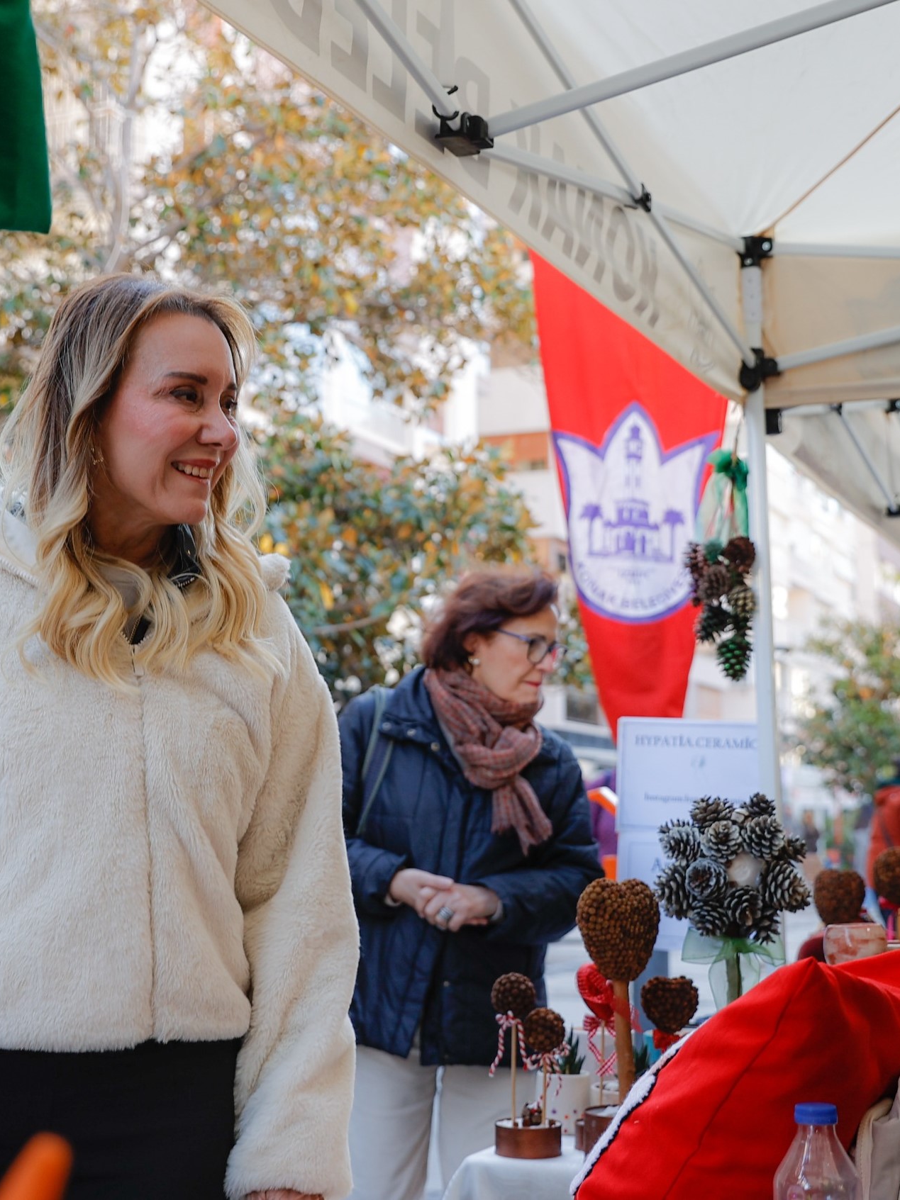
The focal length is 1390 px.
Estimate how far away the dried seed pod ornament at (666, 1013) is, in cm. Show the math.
Opposite edges: (660, 976), (660, 1051)
Real size ≈ 14.5 cm
Apparent size = 1051 - 976 = 75 px
Depth = focal length * real size / apparent size = 1390 * 14.5 / 75 = 268.7 cm
